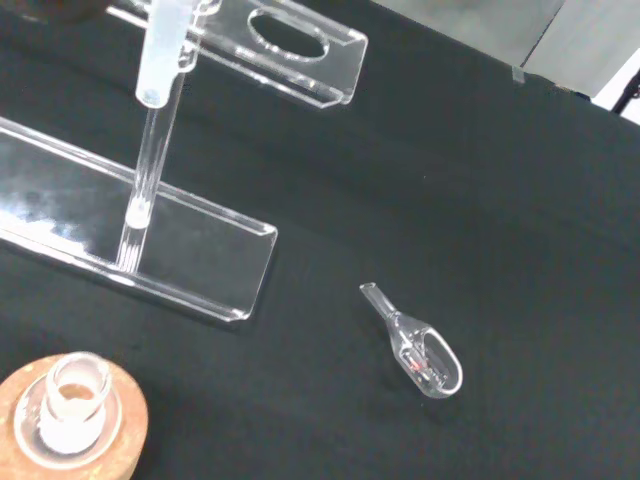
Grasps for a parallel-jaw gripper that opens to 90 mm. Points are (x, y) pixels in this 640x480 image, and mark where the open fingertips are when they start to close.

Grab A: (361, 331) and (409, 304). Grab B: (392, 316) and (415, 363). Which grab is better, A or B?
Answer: A

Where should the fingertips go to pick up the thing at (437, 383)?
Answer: [[369, 339], [424, 318]]

